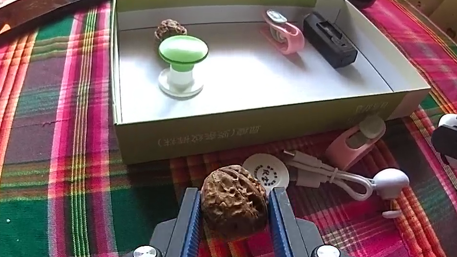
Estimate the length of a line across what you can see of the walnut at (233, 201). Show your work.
Actual span ≈ 2.9 cm
Edge pixels: (217, 170), (250, 235)
Apparent span = √((250 − 217)² + (235 − 170)²) = 73 px
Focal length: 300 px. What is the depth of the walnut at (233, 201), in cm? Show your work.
Depth = focal length × actual span ÷ apparent span = 300 × 2.9 ÷ 73 = 11.9 cm
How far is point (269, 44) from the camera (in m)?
0.266
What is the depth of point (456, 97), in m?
0.281
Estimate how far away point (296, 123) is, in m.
0.179
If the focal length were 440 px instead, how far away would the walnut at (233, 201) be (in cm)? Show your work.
Depth = focal length × actual span ÷ apparent span = 440 × 2.9 ÷ 73 = 17.5 cm
